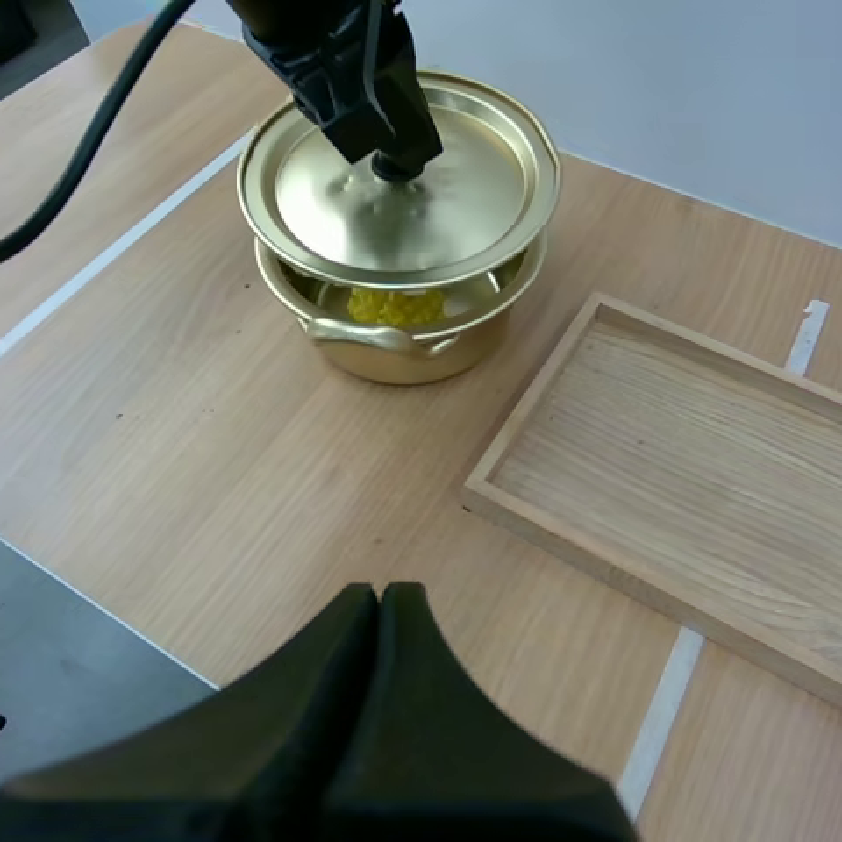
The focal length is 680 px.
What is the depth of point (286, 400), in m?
0.407
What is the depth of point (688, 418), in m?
0.389
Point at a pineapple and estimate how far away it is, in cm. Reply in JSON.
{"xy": [388, 309], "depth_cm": 35.4}
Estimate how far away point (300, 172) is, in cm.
35.2
